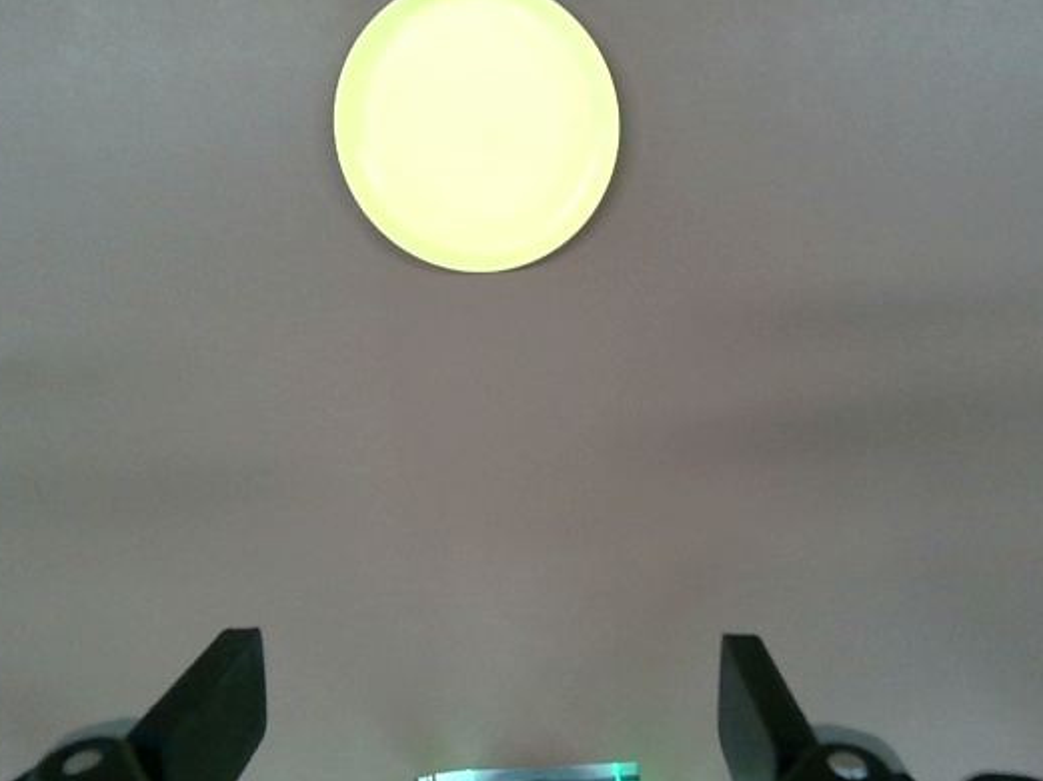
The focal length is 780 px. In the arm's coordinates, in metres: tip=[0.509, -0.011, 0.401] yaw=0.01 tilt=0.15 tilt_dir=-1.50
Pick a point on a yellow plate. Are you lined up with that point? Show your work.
Yellow plate: at (477, 123)
Spot straight below the gripper: (524, 305)
Offset right in the picture: about -0.028 m
Offset up in the picture: about 0.124 m
Picture right, in the arm's axes = (cos(yaw), sin(yaw)) = (cos(0.01), sin(0.01)) = (1.000, 0.010)
Picture up, in the arm's axes = (-sin(yaw), cos(yaw)) = (-0.010, 1.000)
Move = offset right * picture right + offset up * picture up = -0.028 * (1.000, 0.010) + 0.124 * (-0.010, 1.000) = (-0.029, 0.124) m
New position = tip + move = (0.509, -0.011) + (-0.029, 0.124) = (0.480, 0.113) m
Distance to move = sqrt((-0.029)^2 + 0.124^2) = 0.127 m
Lined up (within 0.02 m)? 0.127 >= 0.02, so no
